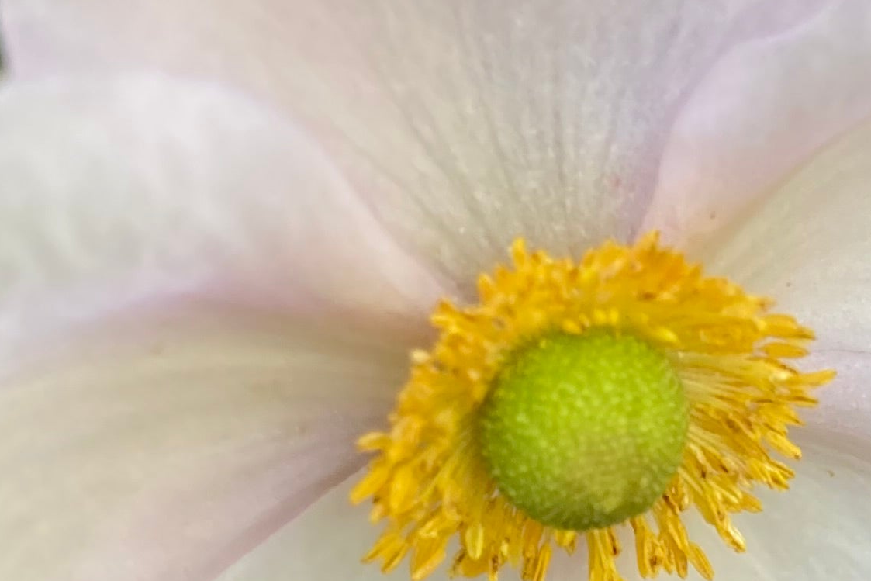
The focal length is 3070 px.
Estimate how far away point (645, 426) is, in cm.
11.0
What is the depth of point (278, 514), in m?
0.112
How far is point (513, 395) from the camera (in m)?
0.111
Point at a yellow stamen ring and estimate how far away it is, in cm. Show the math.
Pixel: (589, 423)
Endpoints: (350, 498), (813, 336)
Span in the image = sqrt((813 - 350)**2 + (498 - 336)**2) = 491 px
True span ~ 1.8 cm
Distance from the camera = focal length * true span / span in the image = 3070 * 1.8 / 491 = 11.3 cm
